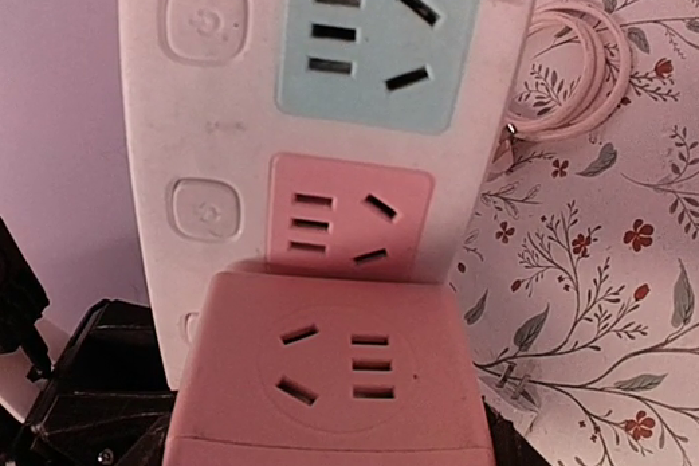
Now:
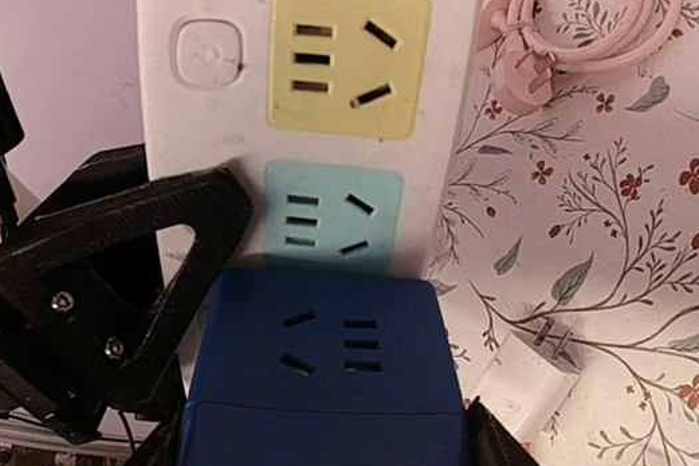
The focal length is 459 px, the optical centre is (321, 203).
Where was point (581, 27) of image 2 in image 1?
[540, 95]
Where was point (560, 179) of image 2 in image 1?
[520, 238]
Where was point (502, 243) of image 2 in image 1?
[471, 296]
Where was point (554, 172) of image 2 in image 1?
[515, 232]
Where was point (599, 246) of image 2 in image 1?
[553, 299]
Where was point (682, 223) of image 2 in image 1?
[625, 278]
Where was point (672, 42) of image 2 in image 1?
[621, 110]
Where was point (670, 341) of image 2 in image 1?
[615, 382]
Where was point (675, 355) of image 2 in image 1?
[620, 394]
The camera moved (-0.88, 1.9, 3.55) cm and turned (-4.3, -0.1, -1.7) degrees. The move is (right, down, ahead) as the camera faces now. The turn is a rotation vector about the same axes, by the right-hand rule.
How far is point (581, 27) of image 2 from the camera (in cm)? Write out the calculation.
Match in image 1: (540, 95)
Lens distortion: too large to triangulate
Estimated depth: about 23.0 cm
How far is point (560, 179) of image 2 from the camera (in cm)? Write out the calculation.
Match in image 1: (520, 238)
Lens distortion: too large to triangulate
Estimated depth: about 23.0 cm
